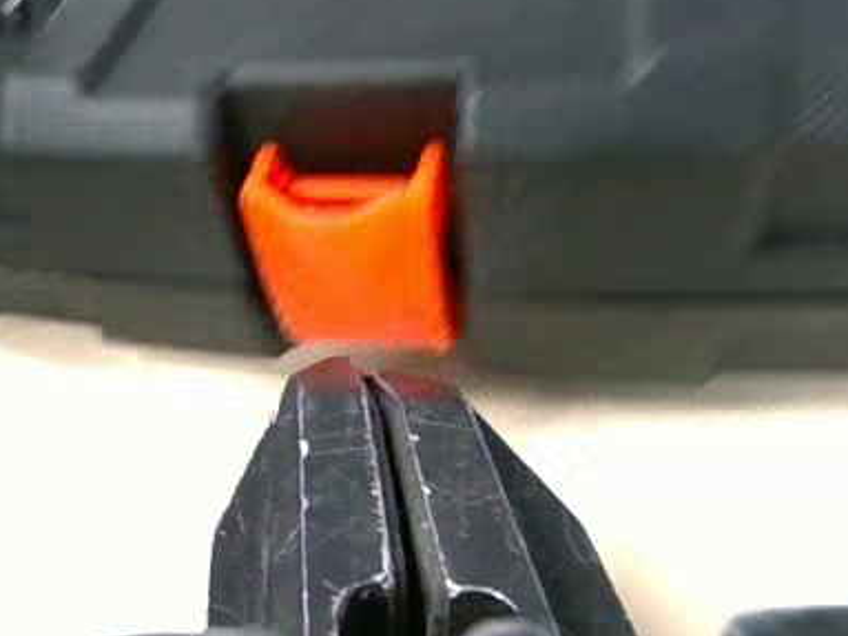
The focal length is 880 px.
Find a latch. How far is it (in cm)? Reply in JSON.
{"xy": [348, 251], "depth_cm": 12.0}
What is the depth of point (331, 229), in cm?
11.7
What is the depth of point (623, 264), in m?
0.120
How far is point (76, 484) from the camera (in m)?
0.157
